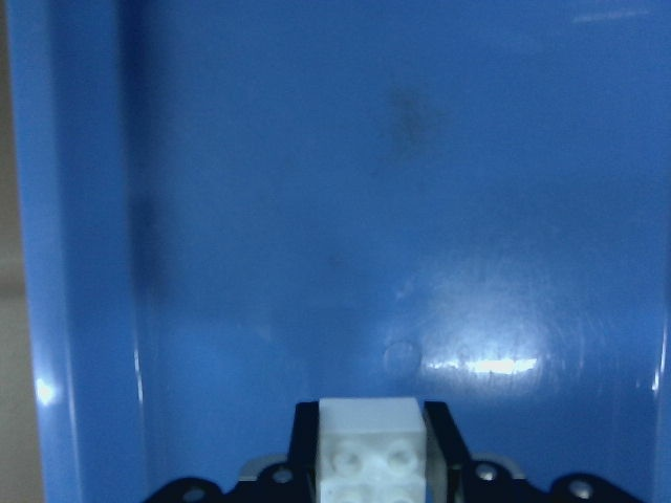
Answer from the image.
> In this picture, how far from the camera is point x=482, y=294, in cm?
20.3 cm.
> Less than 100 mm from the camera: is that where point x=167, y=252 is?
No
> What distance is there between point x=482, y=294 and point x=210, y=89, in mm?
Close to 138 mm.
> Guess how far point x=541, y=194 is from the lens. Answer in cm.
Estimated at 19.9 cm.
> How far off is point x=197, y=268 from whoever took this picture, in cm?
About 20.0 cm from the camera.
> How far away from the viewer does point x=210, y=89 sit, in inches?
The camera is 7.5 in from point x=210, y=89.
